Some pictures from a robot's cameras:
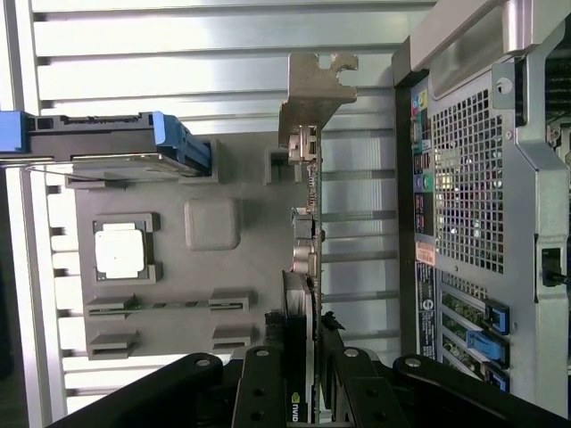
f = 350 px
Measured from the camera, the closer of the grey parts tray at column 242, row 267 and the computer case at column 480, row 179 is the computer case.
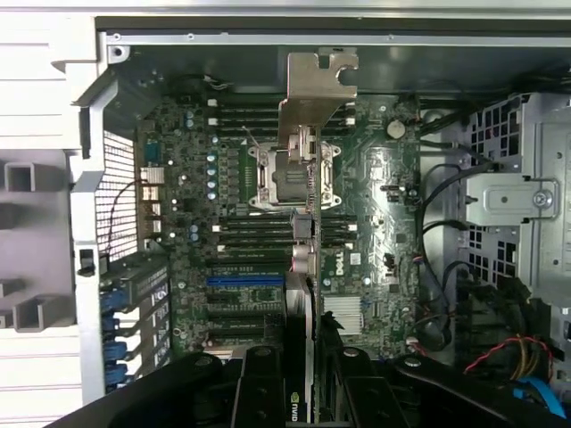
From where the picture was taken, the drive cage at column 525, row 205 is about 32.2 cm away.
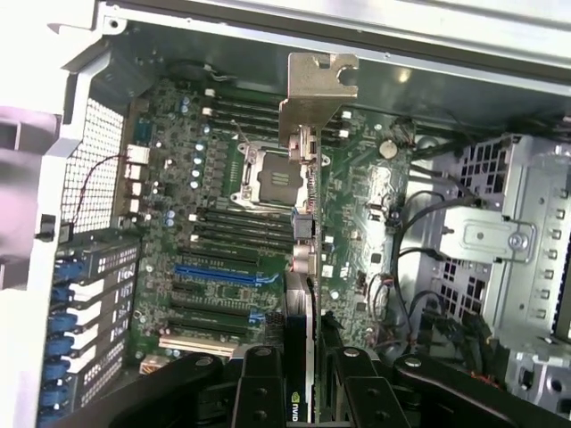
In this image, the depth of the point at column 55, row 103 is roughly 40.0 cm.
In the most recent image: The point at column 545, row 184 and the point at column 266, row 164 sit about 27.1 cm from each other.
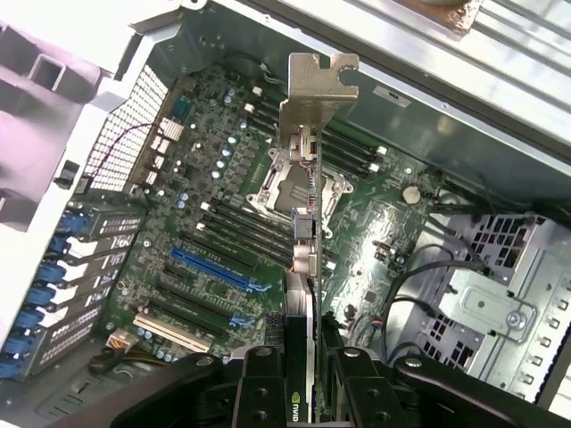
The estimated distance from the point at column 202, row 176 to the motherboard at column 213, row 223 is 5.3 cm.
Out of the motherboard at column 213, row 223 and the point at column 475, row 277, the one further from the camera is the motherboard at column 213, row 223.
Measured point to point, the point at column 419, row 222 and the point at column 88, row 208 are 33.1 cm apart.
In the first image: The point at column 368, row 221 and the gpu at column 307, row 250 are 20.9 cm apart.
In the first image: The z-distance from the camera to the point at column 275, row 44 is 33.2 cm.
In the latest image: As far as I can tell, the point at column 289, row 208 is 38.7 cm from the camera.
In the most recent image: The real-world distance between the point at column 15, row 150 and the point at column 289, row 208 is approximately 31.7 cm.
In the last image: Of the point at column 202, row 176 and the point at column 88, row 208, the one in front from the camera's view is the point at column 88, row 208.
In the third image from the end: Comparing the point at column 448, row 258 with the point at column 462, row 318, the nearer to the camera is the point at column 462, row 318.
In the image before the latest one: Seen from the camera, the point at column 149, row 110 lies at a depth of 38.0 cm.
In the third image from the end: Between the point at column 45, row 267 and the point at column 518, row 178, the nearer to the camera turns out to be the point at column 518, row 178.
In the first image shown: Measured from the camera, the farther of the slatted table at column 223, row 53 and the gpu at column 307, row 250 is the slatted table.
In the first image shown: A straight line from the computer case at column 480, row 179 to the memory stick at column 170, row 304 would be 27.6 cm long.
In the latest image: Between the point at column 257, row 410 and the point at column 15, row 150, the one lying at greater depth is the point at column 15, row 150.
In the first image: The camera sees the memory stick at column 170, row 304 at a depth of 32.6 cm.
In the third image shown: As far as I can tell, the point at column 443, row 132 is 40.7 cm from the camera.
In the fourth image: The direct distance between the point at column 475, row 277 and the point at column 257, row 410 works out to 30.0 cm.
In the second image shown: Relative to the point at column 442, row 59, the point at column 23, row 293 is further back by 12.4 cm.
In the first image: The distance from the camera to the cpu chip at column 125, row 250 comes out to 31.5 cm.
